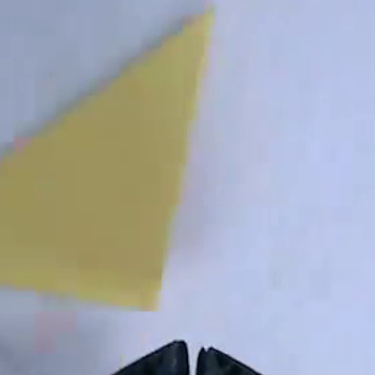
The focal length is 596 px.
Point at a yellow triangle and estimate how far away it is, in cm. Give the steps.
Location: (74, 188)
Endpoints: (38, 131), (158, 296)
Apparent size = sqrt((158 - 38)^2 + (296 - 131)^2) = 204 px
True size ≈ 5.3 cm
Depth = focal length * true size / apparent size = 596 * 5.3 / 204 = 15.5 cm
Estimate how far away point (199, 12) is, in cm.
15.0
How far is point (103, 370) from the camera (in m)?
0.166
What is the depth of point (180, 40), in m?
0.151
